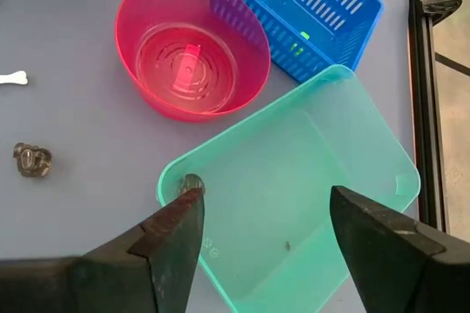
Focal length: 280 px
Query: Robot self-check: advance 5.1cm in gripper direction; still short of the white bone? Reply YES or NO.
Result: YES
Query: sideways offset the white bone vs gripper
Result: 17cm left
Query: How far forward is the teal bin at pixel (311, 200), measured from the fingertips along where the gripper points?
Result: 14cm
Query: Compared with the jaws, is the teal bin on the left or the right?
Result: right
